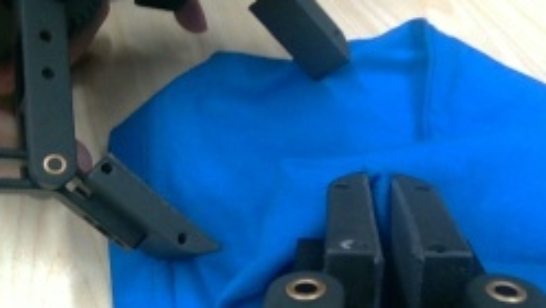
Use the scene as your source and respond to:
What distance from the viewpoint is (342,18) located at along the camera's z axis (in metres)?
0.23

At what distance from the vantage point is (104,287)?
15.3 centimetres

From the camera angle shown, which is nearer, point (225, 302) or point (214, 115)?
point (225, 302)

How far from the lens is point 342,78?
0.20 metres

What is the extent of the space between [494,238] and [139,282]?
0.357 feet

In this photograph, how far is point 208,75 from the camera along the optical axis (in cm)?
20.0

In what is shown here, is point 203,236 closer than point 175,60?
Yes

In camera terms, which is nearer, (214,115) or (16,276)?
(16,276)

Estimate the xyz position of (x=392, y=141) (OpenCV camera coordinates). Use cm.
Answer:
(4.5, -0.5, 17.7)

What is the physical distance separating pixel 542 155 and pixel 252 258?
0.11 metres

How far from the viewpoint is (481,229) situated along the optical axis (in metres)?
0.14

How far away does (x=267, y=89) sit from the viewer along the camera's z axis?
0.20 m

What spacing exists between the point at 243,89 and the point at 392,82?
0.06 meters

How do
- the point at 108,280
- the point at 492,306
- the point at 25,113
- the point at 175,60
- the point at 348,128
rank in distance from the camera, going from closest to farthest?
1. the point at 492,306
2. the point at 25,113
3. the point at 108,280
4. the point at 348,128
5. the point at 175,60

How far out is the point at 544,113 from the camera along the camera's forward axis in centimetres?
17.3

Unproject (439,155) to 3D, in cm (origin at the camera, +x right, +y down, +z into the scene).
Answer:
(5.8, 0.0, 16.1)

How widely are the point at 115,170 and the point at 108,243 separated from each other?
41 millimetres

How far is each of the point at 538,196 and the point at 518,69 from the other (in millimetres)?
73

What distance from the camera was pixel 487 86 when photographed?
0.18 m

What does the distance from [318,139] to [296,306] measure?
12.1 centimetres

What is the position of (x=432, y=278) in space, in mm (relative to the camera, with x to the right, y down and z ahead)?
(25, 19, 71)

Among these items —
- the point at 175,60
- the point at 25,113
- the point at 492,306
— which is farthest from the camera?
the point at 175,60

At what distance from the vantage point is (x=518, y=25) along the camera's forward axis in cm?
21.8
